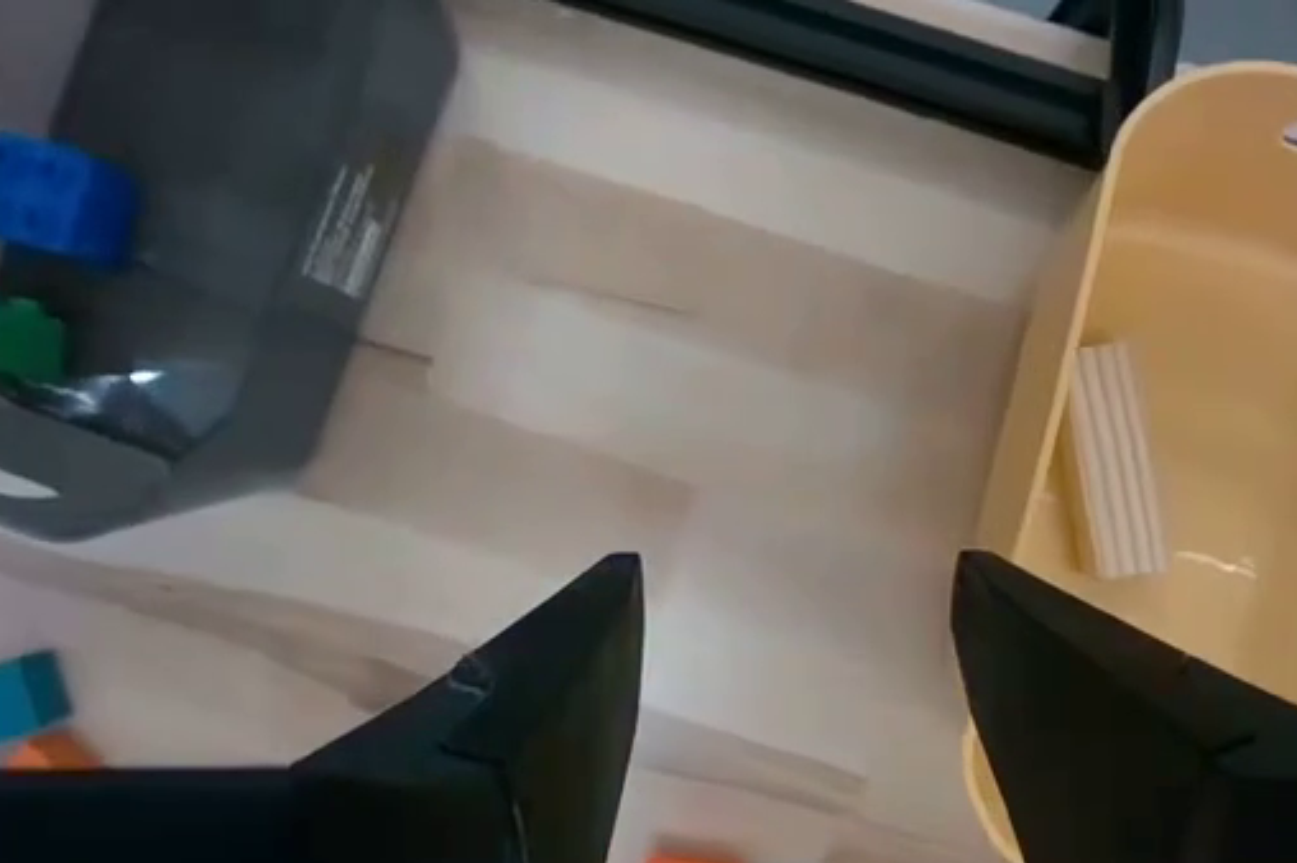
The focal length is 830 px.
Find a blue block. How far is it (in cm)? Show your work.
Pixel: (54, 195)
Opposite edges: (44, 248), (71, 147)
Size in the image = √((71 - 44)² + (248 - 147)²) = 105 px
True size ≈ 3.3 cm
Depth = focal length × true size / size in the image = 830 × 3.3 / 105 = 26.1 cm
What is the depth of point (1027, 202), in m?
0.277
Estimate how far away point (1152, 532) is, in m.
0.258
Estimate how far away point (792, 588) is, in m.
0.276
